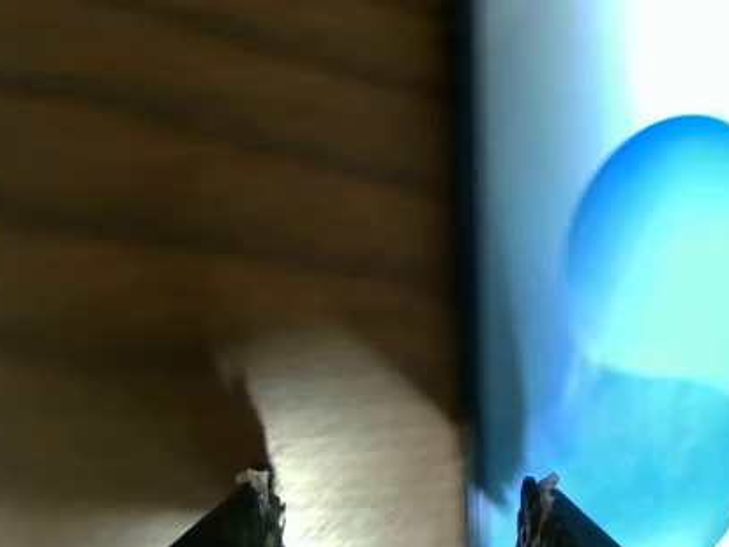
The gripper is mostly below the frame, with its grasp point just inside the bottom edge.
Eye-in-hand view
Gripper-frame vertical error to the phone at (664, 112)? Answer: up by 6.2 cm
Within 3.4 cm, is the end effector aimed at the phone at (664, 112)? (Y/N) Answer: N
